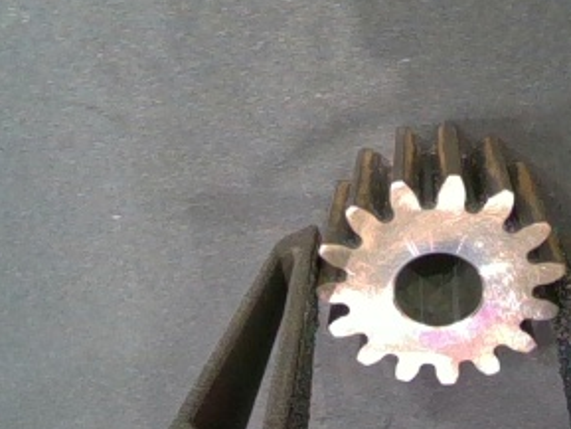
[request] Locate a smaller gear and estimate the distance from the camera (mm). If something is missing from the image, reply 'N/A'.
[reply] (439, 285), 116 millimeters
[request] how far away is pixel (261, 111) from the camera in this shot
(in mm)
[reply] 123
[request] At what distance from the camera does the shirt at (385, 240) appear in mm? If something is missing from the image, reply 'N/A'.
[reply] N/A
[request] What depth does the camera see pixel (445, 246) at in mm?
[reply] 105
